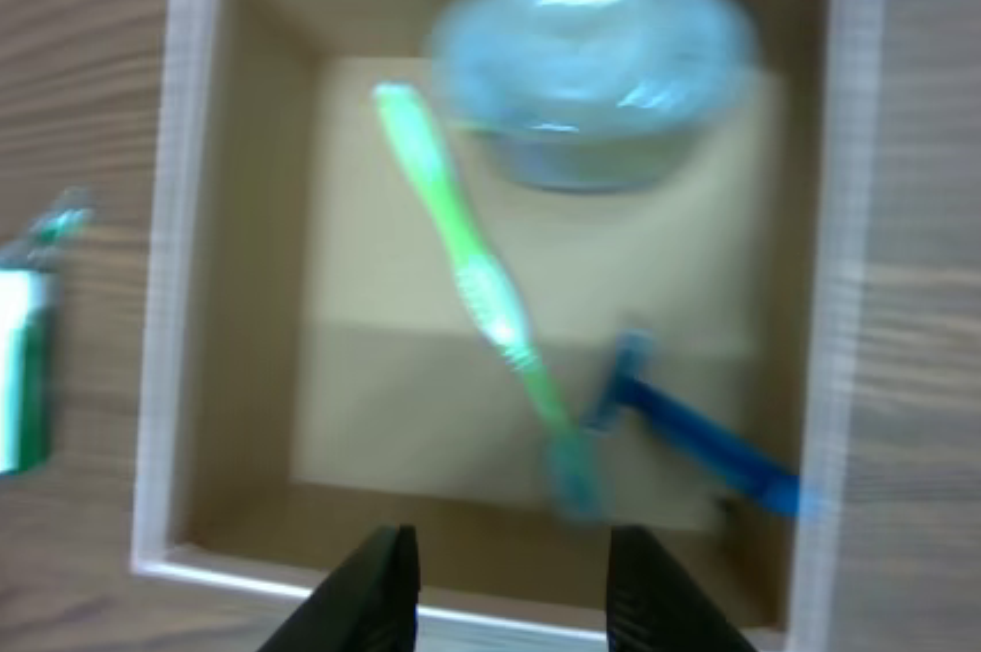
the green toothbrush left/right from fingers (cm) = 0.8 left
